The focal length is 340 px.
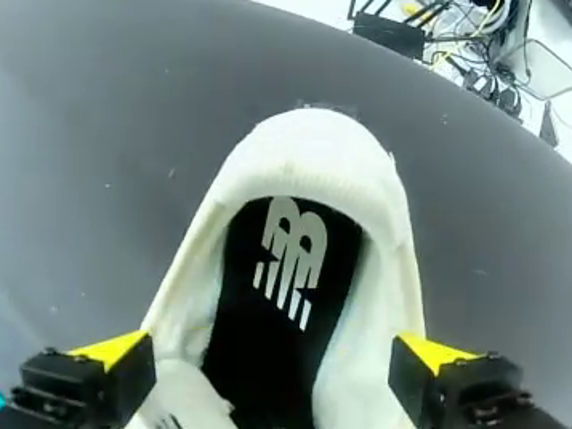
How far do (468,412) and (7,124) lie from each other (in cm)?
32.2

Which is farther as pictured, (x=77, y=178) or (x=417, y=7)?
(x=417, y=7)

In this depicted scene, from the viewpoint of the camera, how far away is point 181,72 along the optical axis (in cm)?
18.8

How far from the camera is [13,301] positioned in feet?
0.663

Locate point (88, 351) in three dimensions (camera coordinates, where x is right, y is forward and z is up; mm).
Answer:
(-54, 76, -38)

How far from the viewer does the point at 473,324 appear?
18.7cm

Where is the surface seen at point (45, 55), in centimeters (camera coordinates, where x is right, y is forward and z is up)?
(-18.5, 19.3, 12.7)

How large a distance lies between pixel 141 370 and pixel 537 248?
0.778 ft

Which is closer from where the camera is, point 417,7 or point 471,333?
point 471,333

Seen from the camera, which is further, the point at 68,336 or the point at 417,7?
the point at 417,7

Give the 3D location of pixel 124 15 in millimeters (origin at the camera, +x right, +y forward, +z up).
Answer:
(-112, 189, 142)

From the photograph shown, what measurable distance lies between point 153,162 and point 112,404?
0.498ft

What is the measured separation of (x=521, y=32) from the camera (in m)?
0.618

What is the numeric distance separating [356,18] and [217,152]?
32.44 inches

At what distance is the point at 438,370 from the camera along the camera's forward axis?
76mm

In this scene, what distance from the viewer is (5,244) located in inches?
7.88

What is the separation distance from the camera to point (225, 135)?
0.189 m

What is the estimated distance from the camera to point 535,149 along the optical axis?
0.592 feet

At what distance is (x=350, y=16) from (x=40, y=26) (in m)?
0.828

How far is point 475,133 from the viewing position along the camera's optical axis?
0.598 feet

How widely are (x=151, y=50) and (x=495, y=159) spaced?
0.757 ft
